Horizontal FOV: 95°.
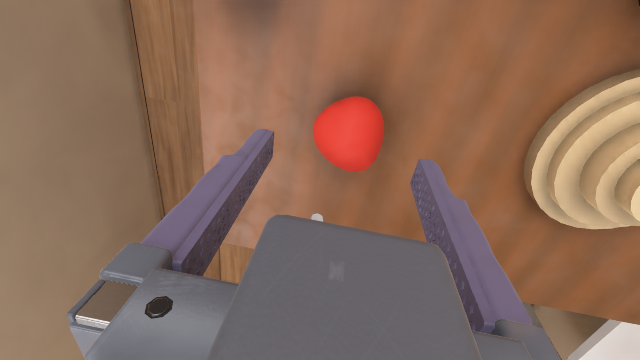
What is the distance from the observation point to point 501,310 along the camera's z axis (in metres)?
0.080

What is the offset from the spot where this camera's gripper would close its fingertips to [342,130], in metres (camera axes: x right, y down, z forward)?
(0.003, -0.024, 0.051)

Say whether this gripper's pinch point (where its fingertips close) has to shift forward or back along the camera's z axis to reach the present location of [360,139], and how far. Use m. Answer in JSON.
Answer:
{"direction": "forward", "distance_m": 0.050}

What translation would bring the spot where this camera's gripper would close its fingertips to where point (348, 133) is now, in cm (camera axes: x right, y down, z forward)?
(0.8, -2.2, 4.9)

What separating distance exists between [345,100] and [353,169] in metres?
0.054

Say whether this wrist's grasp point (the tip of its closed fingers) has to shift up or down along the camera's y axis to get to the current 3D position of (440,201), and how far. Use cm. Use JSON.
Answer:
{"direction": "down", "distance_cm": 2.2}

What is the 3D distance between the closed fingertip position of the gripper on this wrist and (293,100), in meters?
0.119

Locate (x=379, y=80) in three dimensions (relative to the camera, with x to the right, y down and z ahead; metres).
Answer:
(0.050, -0.084, 0.247)

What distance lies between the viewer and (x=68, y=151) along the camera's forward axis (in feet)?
2.929

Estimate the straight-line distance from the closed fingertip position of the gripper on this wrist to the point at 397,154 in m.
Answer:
0.127

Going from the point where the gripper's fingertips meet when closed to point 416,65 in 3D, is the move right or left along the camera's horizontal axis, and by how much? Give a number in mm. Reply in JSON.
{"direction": "right", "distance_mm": 65}

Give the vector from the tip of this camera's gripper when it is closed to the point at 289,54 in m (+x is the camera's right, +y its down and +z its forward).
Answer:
(-0.039, -0.092, 0.077)

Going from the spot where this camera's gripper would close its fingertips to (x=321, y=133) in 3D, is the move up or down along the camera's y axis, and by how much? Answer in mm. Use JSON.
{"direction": "up", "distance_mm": 23}

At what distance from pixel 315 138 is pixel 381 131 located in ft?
0.173

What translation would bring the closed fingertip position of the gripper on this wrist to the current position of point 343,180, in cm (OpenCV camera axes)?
(1.1, 1.3, 13.3)

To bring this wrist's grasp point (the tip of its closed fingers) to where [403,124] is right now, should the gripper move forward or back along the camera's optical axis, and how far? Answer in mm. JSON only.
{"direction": "forward", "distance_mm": 96}

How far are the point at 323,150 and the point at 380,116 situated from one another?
52 millimetres

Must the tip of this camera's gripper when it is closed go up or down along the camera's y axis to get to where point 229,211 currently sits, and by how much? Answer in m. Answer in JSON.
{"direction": "down", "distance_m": 0.024}

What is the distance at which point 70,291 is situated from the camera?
100.2 cm

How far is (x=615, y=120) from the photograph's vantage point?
217 millimetres
